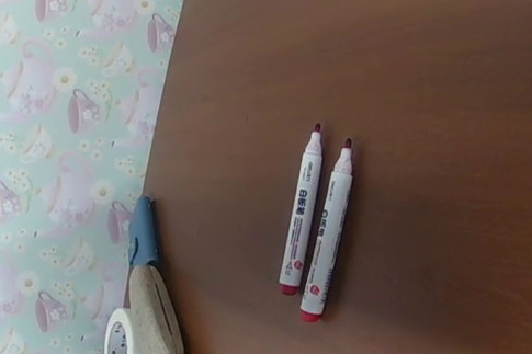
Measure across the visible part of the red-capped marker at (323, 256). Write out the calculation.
Physical span ≈ 13.2 cm
Edges: (309, 322), (350, 139)
Apparent span = sqrt((350 - 309)^2 + (322 - 139)^2) = 188 px
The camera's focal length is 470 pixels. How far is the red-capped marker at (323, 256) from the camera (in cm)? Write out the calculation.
Distance = focal length * physical span / apparent span = 470 * 13.2 / 188 = 33.0 cm
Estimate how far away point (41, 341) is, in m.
0.676
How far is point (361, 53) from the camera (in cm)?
33.3
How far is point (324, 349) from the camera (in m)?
0.314
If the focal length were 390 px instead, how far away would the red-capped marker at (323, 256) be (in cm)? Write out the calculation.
Distance = focal length * physical span / apparent span = 390 * 13.2 / 188 = 27.4 cm
